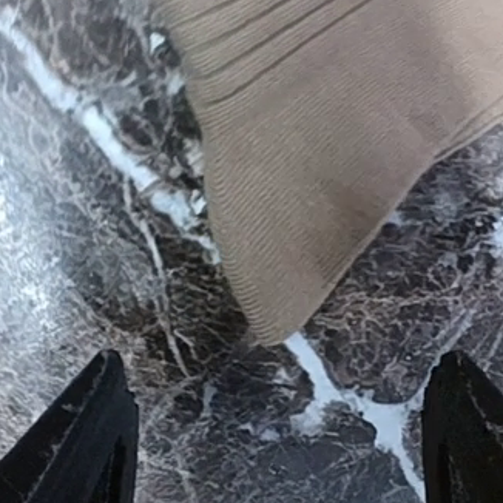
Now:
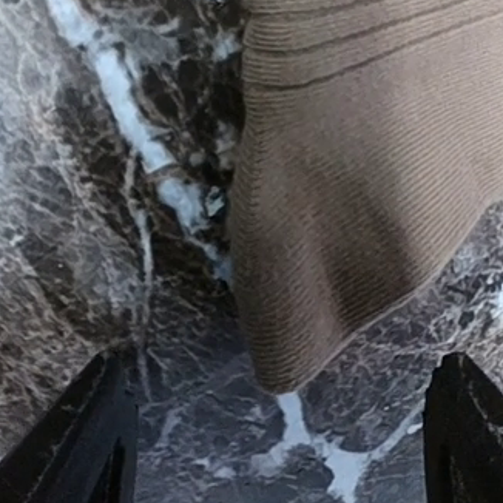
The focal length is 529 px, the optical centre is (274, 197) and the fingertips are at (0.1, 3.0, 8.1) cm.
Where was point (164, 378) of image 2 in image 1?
[193, 354]
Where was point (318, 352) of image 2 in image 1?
[298, 303]
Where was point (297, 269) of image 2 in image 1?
[267, 240]
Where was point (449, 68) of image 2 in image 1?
[361, 47]
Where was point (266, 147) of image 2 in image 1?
[219, 149]
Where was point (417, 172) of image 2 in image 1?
[353, 138]
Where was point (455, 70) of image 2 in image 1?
[368, 47]
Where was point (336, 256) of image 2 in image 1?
[298, 222]
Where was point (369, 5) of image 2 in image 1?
[261, 19]
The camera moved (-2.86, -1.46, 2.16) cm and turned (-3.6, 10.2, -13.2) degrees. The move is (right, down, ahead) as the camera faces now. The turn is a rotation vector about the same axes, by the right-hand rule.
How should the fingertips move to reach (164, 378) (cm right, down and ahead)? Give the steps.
Match in image 1: (193, 354)
Lens distortion: large, but it mostly cancels out here
Corrected for the turn = (193, 354) rotated by (3.6, -10.2, 13.2) degrees = (64, 291)
Parallax in x = 64 - 164 = -100 px
Pixels from centre = 64 - 274 = -210 px
Depth = (focal length × move right - pixels from centre × move ahead) / parallax = (529 × (-2.86) - (-210) × 2.16) / (-100) = (-1512.94 - (-453.6)) / (-100) = -1059.34 / (-100) = 10.6 cm
Right of the camera ≈ -2.3 cm
Down from the camera ≈ 3.8 cm
From the fingertips = (right, down, depth) - fingertips = (-2.3, 3.8, 10.6) - (0.1, 3.0, 8.1) = (-2.4, 0.8, 2.5) cm
Would closing now pinch that exact spot? no
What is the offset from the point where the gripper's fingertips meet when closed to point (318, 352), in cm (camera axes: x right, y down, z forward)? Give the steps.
Match in image 1: (298, 303)
Lens distortion: small
Corrected for the turn = (298, 303) rotated by (3.6, -10.2, 13.2) degrees = (183, 262)
Parallax in x = 183 - 318 = -135 px
Pixels from centre = 183 - 274 = -91 px
Depth = (focal length × move right - pixels from centre × move ahead) / parallax = (529 × (-2.86) - (-91) × 2.16) / (-135) = (-1512.94 - (-196.56)) / (-135) = -1316.38 / (-135) = 9.8 cm
Right of the camera = (x - centre x) × depth / focal length = (318 - 274) × 9.8 / 529 = 0.8 cm
Down from the camera = (y - centre y) × depth / focal length = (352 - 197) × 9.8 / 529 = 2.9 cm
From the fingertips = (right, down, depth) - fingertips = (0.8, 2.9, 9.8) - (0.1, 3.0, 8.1) = (0.7, -0.1, 1.7) cm
Would closing now pinch that exact spot? maybe
